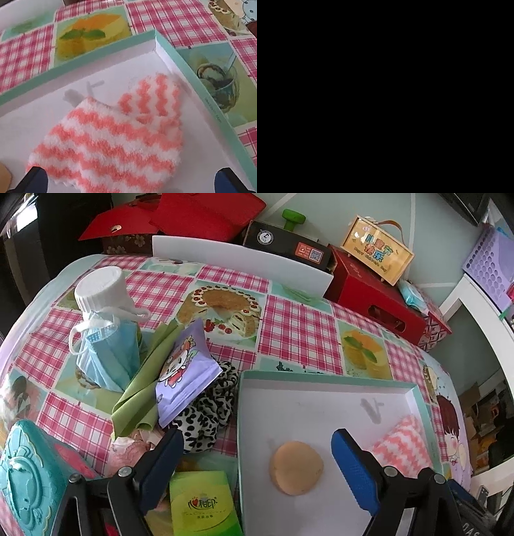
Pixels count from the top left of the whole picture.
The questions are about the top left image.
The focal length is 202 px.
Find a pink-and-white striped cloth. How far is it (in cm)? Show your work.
Location: (112, 147)
Endpoints: (75, 107), (176, 168)
Size in pixels = √((176 − 75)² + (168 − 107)²) = 118 px
True size ≈ 9.0 cm
Depth = focal length × true size ÷ size in pixels = 202 × 9.0 ÷ 118 = 15.4 cm
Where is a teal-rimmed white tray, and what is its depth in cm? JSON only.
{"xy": [204, 94], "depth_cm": 17.1}
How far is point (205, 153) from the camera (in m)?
0.168
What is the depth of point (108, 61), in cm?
22.7
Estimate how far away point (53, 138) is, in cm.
15.3
